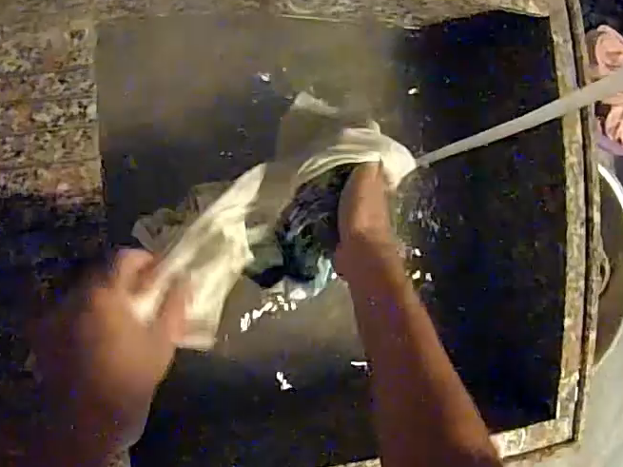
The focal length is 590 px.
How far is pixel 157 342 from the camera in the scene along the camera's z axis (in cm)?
39.3

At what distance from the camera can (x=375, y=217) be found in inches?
20.68

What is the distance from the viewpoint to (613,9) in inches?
34.99

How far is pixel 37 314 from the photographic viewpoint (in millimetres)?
457

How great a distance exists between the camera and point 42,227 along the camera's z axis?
1.559 ft

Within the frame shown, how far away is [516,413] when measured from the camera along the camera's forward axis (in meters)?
0.610

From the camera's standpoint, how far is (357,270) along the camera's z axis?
1.642ft
